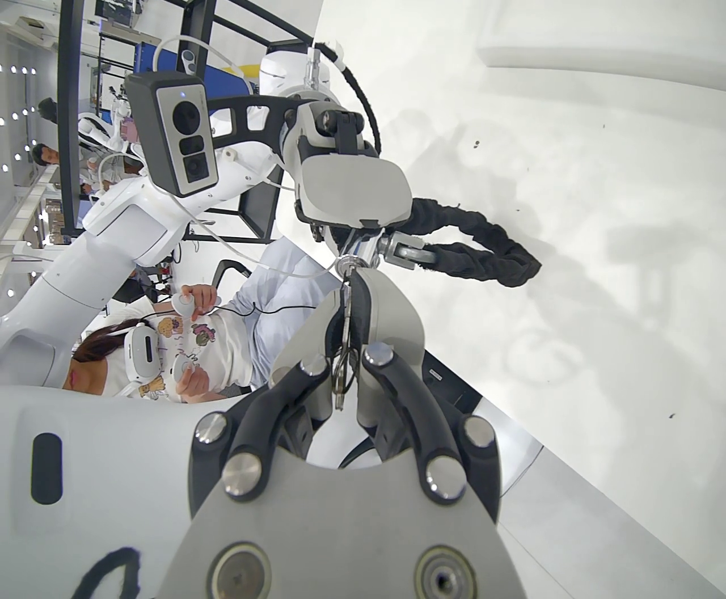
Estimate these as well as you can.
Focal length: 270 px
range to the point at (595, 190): 26.5 cm
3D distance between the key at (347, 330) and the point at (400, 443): 4.8 cm
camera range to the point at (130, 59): 387.2 cm
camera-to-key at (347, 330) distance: 11.0 cm
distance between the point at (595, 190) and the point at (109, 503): 56.4 cm
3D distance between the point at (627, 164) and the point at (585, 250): 9.1 cm
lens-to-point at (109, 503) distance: 22.5 cm
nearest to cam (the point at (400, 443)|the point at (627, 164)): the point at (400, 443)
